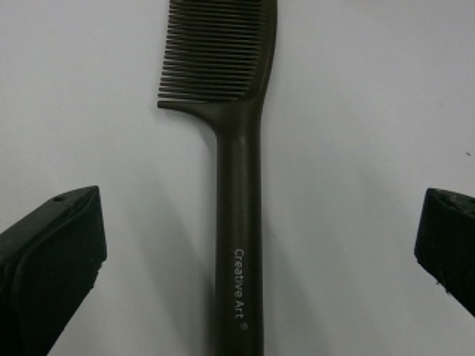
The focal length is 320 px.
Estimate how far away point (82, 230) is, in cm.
7.6
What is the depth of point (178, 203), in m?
0.139
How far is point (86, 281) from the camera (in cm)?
7.8
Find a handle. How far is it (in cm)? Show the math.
Pixel: (238, 335)
Opposite edges: (217, 240), (260, 240)
Apparent span = 260 - 217 = 43 px
Real span ≈ 1.7 cm
Distance = focal length * real span / apparent span = 320 * 1.7 / 43 = 12.7 cm
